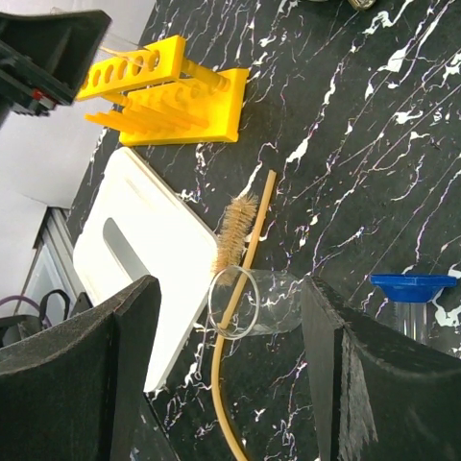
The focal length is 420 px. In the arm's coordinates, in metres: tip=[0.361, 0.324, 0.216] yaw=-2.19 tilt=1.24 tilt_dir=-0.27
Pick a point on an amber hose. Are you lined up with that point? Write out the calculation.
Amber hose: at (216, 365)
Where the gripper would land if it went straight down: (413, 301)
Error right in the image ≈ -0.222 m
Error up in the image ≈ -0.052 m
Image right, in the arm's axes = (cos(yaw), sin(yaw)) = (cos(-2.19), sin(-2.19)) = (-0.580, -0.814)
Image up, in the arm's axes = (-sin(yaw), cos(yaw)) = (0.814, -0.580)
Move = error right · image right + error up · image up = -0.222 · (-0.580, -0.814) + (-0.052) · (0.814, -0.580) = (0.086, 0.211) m
Target = tip + move = (0.361, 0.324) + (0.086, 0.211) = (0.447, 0.535) m
Distance to move = √(0.086² + 0.211²) = 0.228 m
Lined up (within 0.02 m)? 0.228 ≥ 0.02, so no
